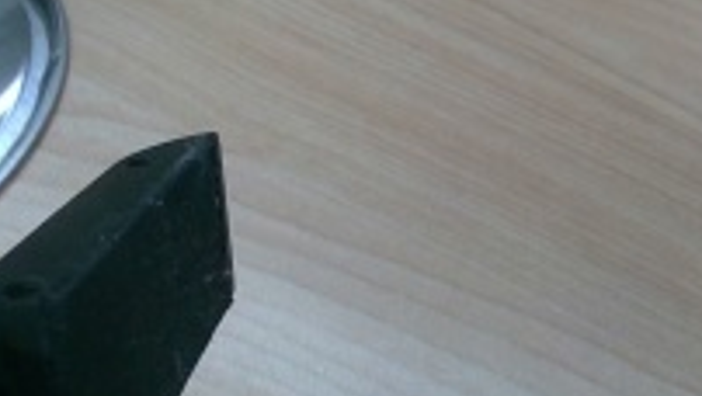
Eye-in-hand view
Q1. How far away from the viewer does the point at column 662, row 126 sit?
A1. ~8.7 inches.

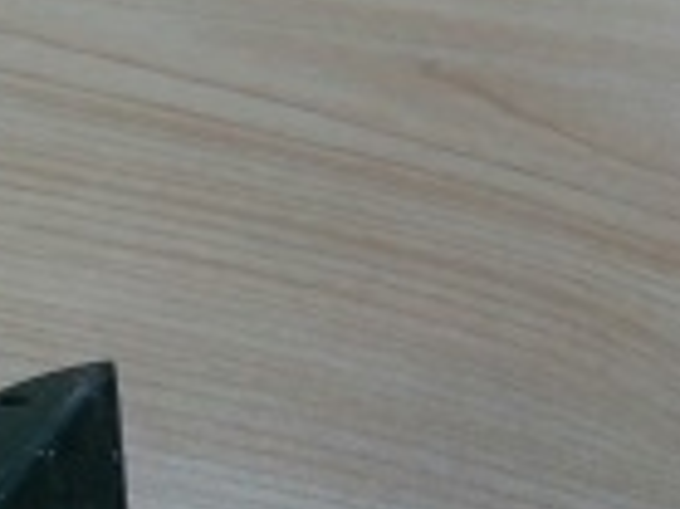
Q2. How far away from the viewer does the point at column 638, row 51 sit?
A2. ~7.5 inches.

